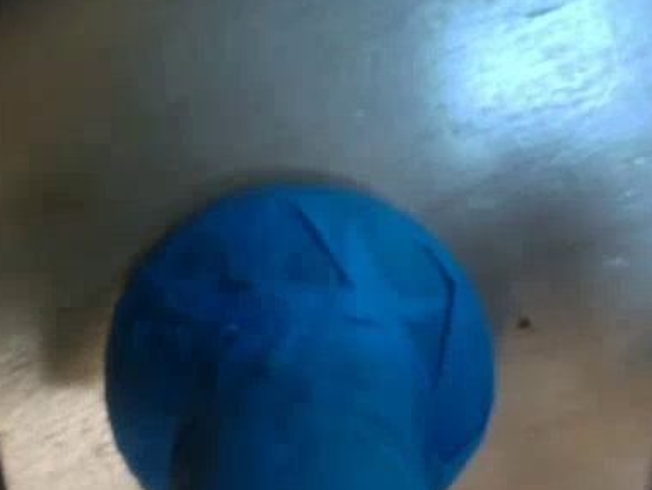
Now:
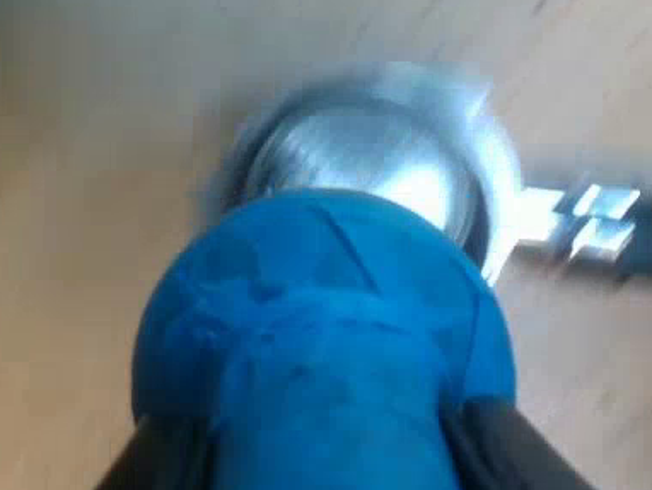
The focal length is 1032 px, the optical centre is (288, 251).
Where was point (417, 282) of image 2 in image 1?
moved
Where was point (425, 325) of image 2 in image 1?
moved
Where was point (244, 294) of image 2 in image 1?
moved
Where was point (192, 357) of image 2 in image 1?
moved
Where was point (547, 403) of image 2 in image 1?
out of view
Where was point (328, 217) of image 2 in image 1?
moved
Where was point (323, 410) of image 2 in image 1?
moved
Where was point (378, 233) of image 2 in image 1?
moved
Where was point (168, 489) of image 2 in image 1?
on the gripper
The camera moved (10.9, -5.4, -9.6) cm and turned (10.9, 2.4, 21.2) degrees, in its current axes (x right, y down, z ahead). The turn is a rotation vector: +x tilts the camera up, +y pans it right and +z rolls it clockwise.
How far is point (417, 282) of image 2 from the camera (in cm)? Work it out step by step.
Same point in image 1: it moved, so can't triangulate
Estimated depth ≈ 12.3 cm
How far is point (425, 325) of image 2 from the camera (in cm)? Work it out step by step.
Same point in image 1: it moved, so can't triangulate
Estimated depth ≈ 11.8 cm
